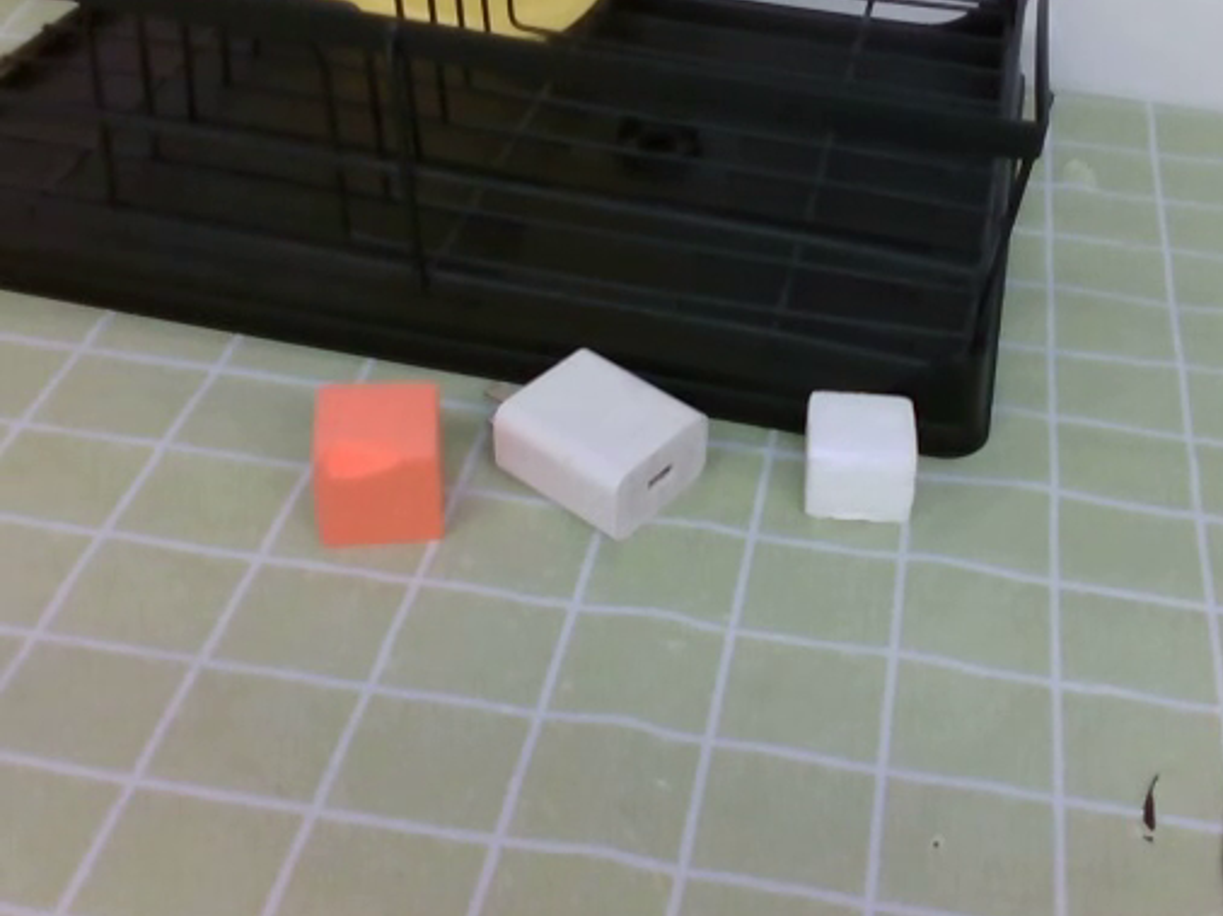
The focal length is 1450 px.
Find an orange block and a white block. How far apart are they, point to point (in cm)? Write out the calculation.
Orange block: pixel (378, 428), depth ≈ 45.3 cm
White block: pixel (588, 433), depth ≈ 47.0 cm
Difference across the image ≈ 6.3 cm
Depth difference = 47.0 - 45.3 = 1.7 cm
Distance = √(difference across the image² + depth difference²) = √(6.3² + 1.7²) = 6.5 cm
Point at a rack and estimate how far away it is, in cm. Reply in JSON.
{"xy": [743, 182], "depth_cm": 60.6}
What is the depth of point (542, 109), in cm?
63.1
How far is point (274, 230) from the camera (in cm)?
54.4
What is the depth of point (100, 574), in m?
0.436
